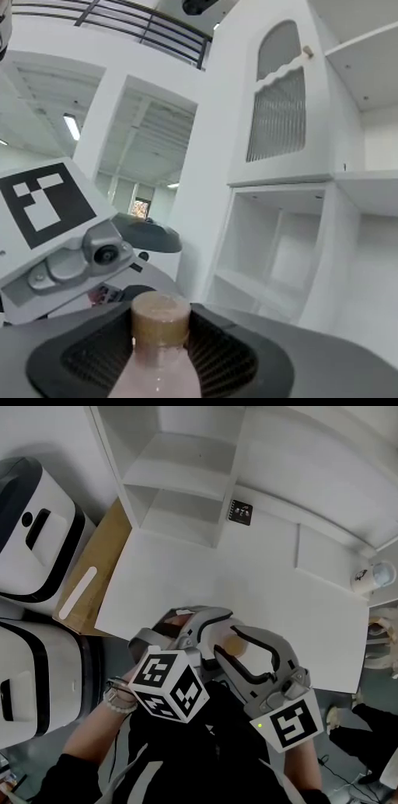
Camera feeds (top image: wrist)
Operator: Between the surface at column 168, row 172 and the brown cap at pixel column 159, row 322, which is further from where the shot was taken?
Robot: That's the surface at column 168, row 172.
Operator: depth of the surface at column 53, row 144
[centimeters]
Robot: I'd estimate 377.1 cm.
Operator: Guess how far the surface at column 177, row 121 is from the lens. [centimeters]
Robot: 266.6 cm, roughly.
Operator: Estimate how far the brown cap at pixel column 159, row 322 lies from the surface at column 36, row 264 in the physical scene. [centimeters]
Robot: About 8.4 cm, straight-line.
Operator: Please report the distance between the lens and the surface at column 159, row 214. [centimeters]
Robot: Roughly 520.1 cm from the viewpoint.
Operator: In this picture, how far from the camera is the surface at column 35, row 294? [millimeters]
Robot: Somewhere near 68 mm.
